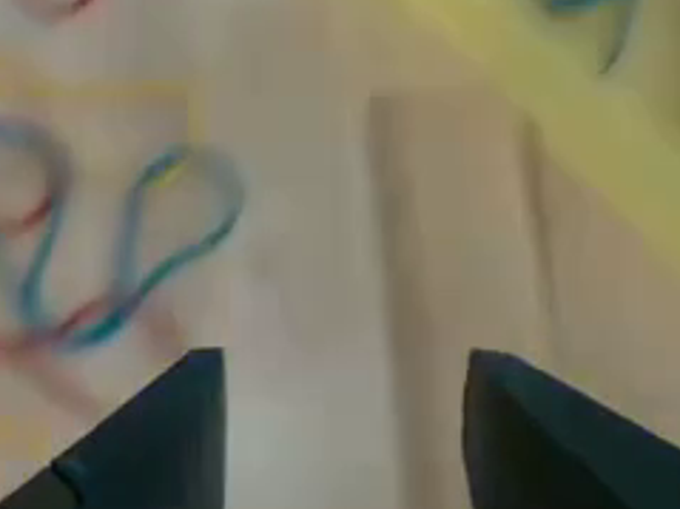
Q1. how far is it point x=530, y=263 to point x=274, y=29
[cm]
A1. 10.4 cm

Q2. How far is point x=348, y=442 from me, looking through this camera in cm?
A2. 25.5 cm

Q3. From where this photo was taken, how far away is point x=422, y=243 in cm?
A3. 26.6 cm

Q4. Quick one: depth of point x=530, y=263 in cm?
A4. 26.3 cm

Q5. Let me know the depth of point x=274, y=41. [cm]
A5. 28.3 cm

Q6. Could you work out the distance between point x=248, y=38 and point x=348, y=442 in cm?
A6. 12.5 cm

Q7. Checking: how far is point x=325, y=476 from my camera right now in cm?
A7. 25.3 cm

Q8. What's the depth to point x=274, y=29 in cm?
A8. 28.4 cm

